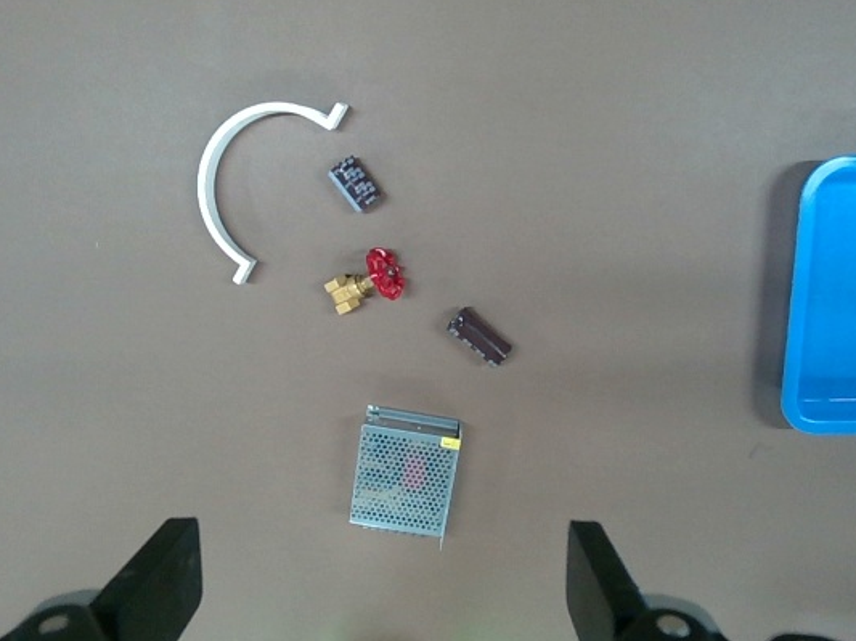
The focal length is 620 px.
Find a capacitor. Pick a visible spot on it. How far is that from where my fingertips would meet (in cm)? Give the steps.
Where the fingertips would meet: at (383, 555), depth ≈ 16.4 cm
Capacitor: at (480, 338), depth ≈ 60.7 cm
Forward = object depth − fingertip depth = 60.7 − 16.4 = 44.3 cm
Right of the fingertips ≈ 6.7 cm
Down from the fingertips ≈ -4.5 cm
Straight-line distance = √(forward² + right² + down²) = √(44.3² + 6.7² + (-4.5)²) = 45.0 cm
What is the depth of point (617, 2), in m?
0.562
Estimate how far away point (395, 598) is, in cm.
69.7
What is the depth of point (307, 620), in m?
0.707
